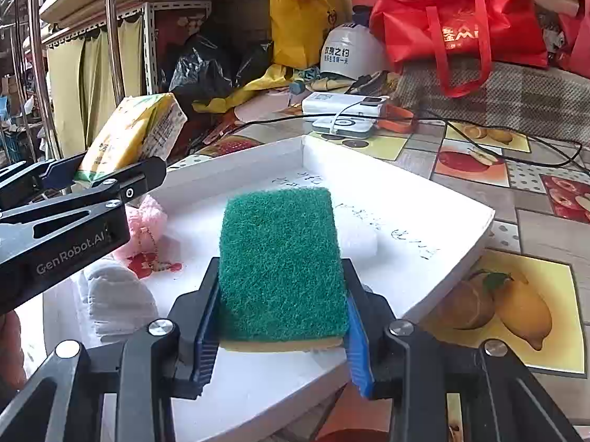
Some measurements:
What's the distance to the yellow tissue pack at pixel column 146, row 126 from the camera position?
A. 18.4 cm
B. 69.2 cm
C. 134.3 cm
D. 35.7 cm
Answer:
A
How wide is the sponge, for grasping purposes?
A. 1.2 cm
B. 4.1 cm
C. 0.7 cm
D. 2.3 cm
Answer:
B
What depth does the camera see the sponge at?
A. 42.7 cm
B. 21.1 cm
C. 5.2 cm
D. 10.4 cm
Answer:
D
